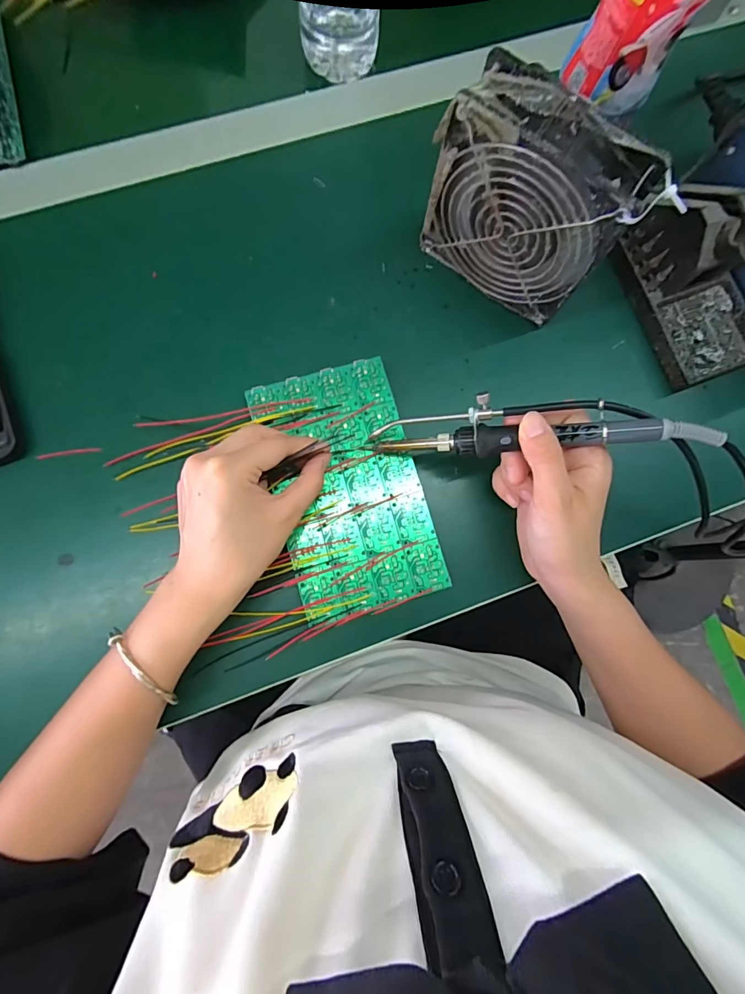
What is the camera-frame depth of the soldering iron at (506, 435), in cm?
27.9
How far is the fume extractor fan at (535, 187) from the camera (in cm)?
29.5
